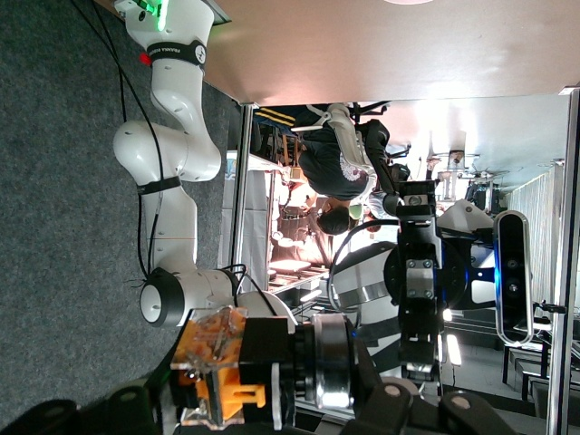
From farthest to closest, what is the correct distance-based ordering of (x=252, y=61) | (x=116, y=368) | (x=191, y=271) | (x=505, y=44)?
(x=252, y=61) > (x=116, y=368) > (x=505, y=44) > (x=191, y=271)

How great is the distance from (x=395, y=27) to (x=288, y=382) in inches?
36.95

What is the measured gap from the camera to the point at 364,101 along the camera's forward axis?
1.374 m

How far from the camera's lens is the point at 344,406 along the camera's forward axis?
126 mm

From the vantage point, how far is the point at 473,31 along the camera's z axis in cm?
84.3

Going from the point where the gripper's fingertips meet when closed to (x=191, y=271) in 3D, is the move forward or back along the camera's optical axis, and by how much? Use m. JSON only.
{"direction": "forward", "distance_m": 0.483}

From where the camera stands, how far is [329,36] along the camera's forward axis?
3.005ft

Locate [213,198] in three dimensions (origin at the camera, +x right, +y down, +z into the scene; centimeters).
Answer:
(-33.2, -9.7, 146.7)

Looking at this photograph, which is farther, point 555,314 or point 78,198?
point 555,314

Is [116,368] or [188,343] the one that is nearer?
[188,343]

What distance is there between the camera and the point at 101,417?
0.350 ft

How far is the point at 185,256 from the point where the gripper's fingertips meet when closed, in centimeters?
52.0

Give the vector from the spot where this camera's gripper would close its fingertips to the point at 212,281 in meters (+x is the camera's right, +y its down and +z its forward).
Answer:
(-0.134, 0.046, 0.465)

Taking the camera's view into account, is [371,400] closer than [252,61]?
Yes

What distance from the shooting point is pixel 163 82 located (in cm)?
75.3

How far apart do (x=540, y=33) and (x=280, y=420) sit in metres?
1.070

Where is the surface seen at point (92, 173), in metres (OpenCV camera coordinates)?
(-0.492, -0.117, 0.858)

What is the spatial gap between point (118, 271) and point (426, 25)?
101.0cm

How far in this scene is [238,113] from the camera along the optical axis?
62.12 inches

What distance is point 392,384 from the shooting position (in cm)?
11.3

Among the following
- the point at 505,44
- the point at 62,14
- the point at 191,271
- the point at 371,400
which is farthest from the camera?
the point at 505,44

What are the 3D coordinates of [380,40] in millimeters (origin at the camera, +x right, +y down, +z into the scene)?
(230, -477, 920)

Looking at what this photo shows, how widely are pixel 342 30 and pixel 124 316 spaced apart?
97.0 cm

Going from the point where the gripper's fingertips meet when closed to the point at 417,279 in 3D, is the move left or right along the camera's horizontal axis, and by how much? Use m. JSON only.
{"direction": "right", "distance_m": 0.127}

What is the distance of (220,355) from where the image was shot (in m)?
0.121

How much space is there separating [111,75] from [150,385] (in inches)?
38.22

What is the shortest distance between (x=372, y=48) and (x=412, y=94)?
386 millimetres
